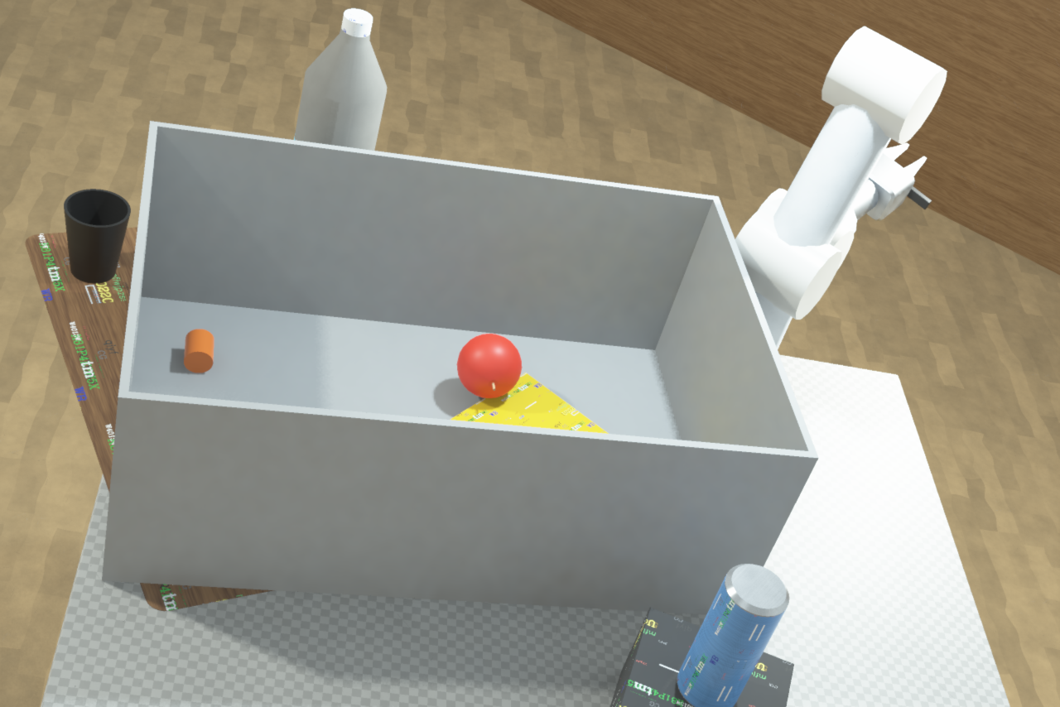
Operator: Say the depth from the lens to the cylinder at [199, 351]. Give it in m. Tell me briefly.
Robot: I'd estimate 1.50 m.
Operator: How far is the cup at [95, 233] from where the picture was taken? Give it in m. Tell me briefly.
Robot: It's about 1.54 m away.
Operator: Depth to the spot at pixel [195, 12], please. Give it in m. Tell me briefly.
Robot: About 3.94 m from the camera.
